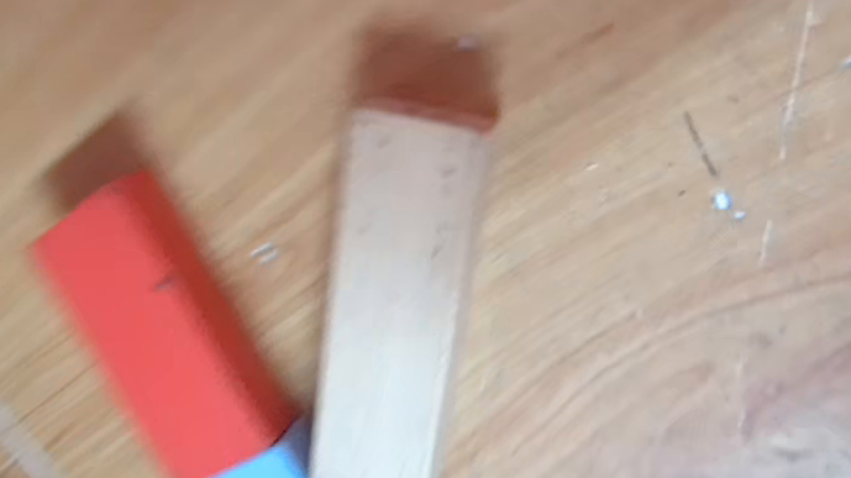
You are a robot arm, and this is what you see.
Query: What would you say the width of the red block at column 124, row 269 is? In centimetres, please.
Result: ~3 cm
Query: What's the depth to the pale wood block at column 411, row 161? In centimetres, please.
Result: ~15 cm
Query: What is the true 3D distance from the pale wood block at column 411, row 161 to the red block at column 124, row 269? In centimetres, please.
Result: ~7 cm
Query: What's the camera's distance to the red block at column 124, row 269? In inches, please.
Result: ~7 in
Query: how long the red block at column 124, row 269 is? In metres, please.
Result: ~0.06 m
